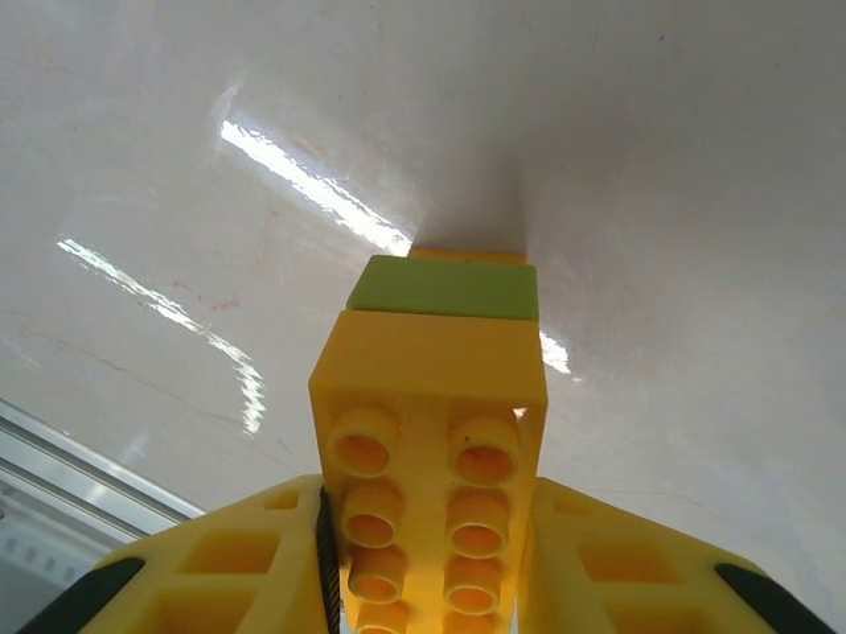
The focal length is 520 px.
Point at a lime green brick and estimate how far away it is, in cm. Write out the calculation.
Location: (446, 288)
Opposite edges: (357, 281), (537, 292)
Size in the image = sqrt((537 - 357)^2 + (292 - 281)^2) = 180 px
Real size: about 3.2 cm
Depth = focal length * real size / size in the image = 520 * 3.2 / 180 = 9.2 cm
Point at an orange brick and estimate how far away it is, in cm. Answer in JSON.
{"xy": [430, 423], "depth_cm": 7.2}
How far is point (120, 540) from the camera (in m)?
0.256
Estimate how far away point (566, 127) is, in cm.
11.8
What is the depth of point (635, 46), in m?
0.107
